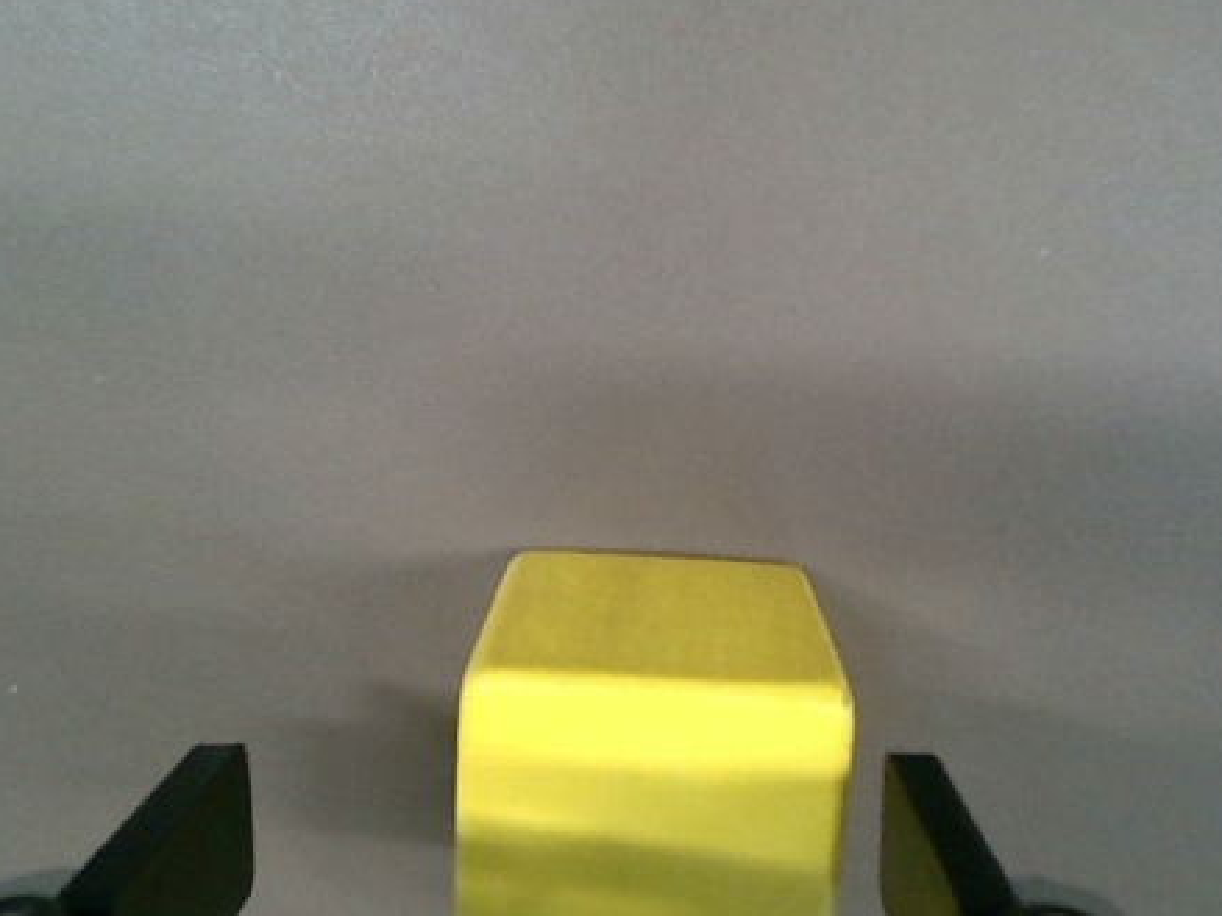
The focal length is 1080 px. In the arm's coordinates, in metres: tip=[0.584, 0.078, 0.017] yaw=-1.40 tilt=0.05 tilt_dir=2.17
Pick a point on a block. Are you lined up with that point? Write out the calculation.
Block: pixel (647, 833)
Where the gripper would land: (576, 780)
Gap right in the image ≈ 0.012 m
Gap up in the image ≈ 0.007 m, ignoring height (the point only appears below the landing spot because of the viewpoint)
Image right, in the arm's axes = (cos(yaw), sin(yaw)) = (cos(-1.40), sin(-1.40)) = (0.170, -0.985)
Image up, in the arm's axes = (-sin(yaw), cos(yaw)) = (0.985, 0.170)
Move = gap right × image right + gap up × image up = 0.012 × (0.170, -0.985) + 0.007 × (0.985, 0.170) = (0.009, -0.011) m
New position = tip + move = (0.584, 0.078) + (0.009, -0.011) = (0.593, 0.067) m
Distance to move = √(0.009² + (-0.011)²) = 0.014 m
Lined up (within 0.02 m)? 0.014 < 0.02, so yes
